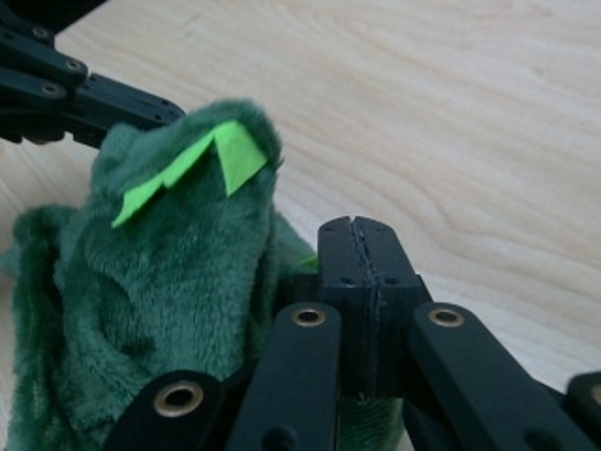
In the actual world, the raised plush at (175, 273) is how far from the spot at pixel (414, 77) in centimetres? No need to be exact. If it isn't there, say "not visible". Answer: about 19cm
How far away does the spot at pixel (523, 209) sit from the point where this was shot in centimetres? No need to be exact. Answer: about 17cm
distance camera the spot at pixel (566, 70)
[centimetres] No need to be exact. Answer: about 21cm
